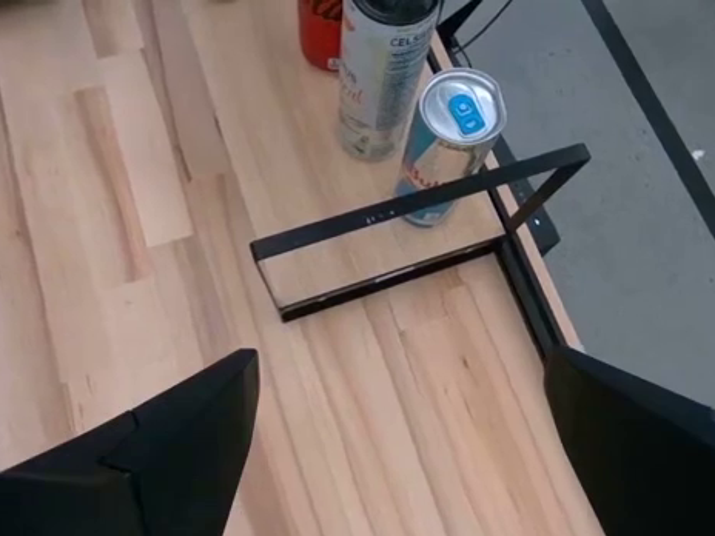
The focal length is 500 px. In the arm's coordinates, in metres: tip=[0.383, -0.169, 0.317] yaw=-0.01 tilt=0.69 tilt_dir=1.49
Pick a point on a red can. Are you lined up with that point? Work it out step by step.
Red can: at (328, 25)
Going straight down, the gripper lands at: (350, 426)
Error right in the picture ~ -0.023 m
Error up in the picture ~ 0.293 m
Picture right, in the arm's axes = (cos(yaw), sin(yaw)) = (cos(-0.01), sin(-0.01)) = (1.000, -0.010)
Picture up, in the arm's axes = (-sin(yaw), cos(yaw)) = (0.010, 1.000)
Move = error right * picture right + error up * picture up = -0.023 * (1.000, -0.010) + 0.293 * (0.010, 1.000) = (-0.020, 0.293) m
New position = tip + move = (0.383, -0.169) + (-0.020, 0.293) = (0.363, 0.124) m
Length of the move = sqrt((-0.020)**2 + 0.293**2) = 0.294 m
Lined up (within 0.02 m)? 0.294 >= 0.02, so no
